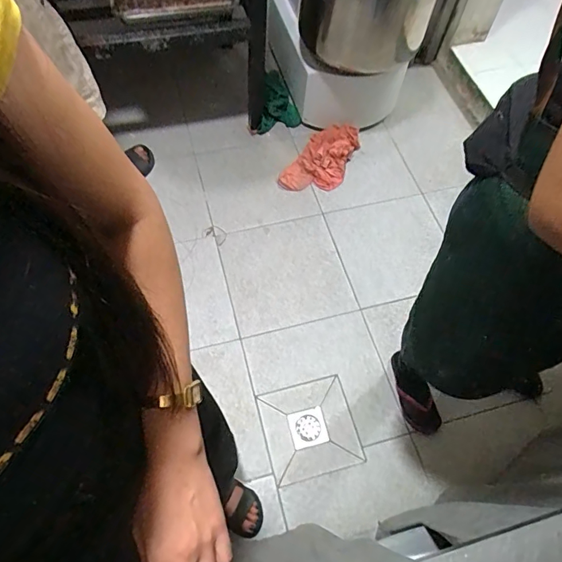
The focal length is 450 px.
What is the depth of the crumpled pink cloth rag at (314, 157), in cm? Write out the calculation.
Edge pixels: (346, 124), (290, 191)
True span ~ 33.8 cm
Span in the image = sqrt((346 - 290)**2 + (191 - 124)**2) = 87 px
Depth = focal length * true span / span in the image = 450 * 33.8 / 87 = 174.8 cm
